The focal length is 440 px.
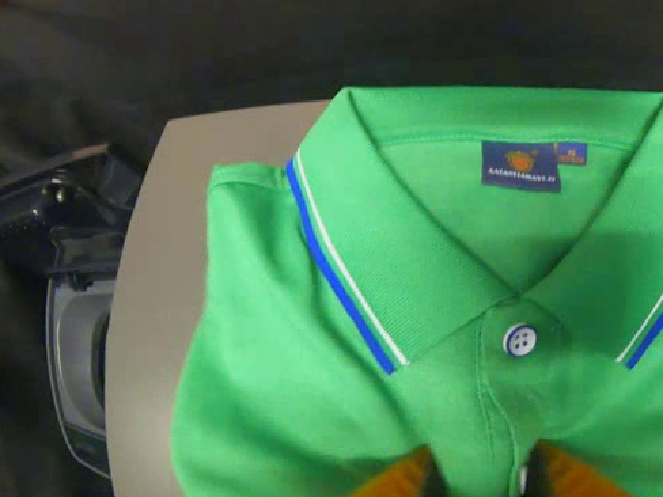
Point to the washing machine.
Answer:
(80, 372)

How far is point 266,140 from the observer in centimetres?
23.8

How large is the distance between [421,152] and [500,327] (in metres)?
0.09

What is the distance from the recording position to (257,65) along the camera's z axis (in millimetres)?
681

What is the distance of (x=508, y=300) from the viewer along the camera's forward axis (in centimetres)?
13.2

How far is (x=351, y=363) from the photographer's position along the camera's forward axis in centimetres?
14.3

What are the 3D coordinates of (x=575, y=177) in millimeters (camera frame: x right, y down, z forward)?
(94, -35, 155)

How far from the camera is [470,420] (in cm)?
12.0

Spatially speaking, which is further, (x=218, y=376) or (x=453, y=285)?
(x=218, y=376)

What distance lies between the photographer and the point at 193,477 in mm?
142

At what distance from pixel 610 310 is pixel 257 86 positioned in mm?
743

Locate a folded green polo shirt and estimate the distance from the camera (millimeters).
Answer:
[474, 318], 131 millimeters

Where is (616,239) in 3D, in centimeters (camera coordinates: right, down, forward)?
(9.9, -0.5, 13.4)

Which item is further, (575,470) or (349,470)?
(349,470)

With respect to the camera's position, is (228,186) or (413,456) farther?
(228,186)

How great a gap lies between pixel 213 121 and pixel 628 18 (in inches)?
21.78

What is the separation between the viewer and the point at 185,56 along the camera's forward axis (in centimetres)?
65.7

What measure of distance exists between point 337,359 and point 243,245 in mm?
63

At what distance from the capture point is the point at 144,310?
0.23 m
